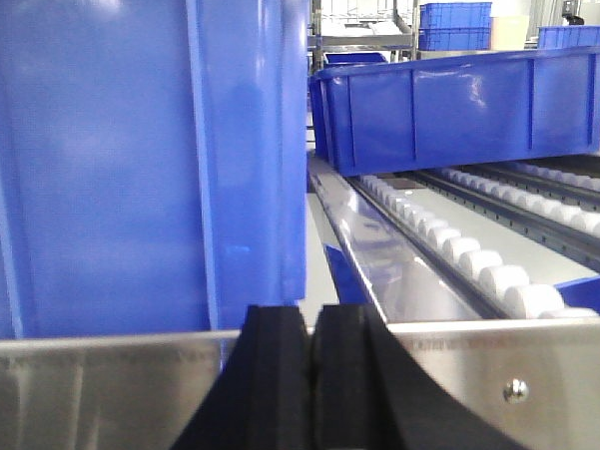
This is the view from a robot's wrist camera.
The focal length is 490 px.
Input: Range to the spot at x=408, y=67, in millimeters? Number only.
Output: 753
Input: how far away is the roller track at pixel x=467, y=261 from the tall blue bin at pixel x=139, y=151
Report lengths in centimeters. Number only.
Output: 24.2
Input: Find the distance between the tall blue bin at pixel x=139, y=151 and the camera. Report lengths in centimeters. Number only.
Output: 19.3
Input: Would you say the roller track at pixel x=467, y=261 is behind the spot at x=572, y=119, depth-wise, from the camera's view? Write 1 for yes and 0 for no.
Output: 0
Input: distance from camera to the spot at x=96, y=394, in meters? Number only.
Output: 0.198
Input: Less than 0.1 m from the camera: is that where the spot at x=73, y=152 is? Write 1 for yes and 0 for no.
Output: 0
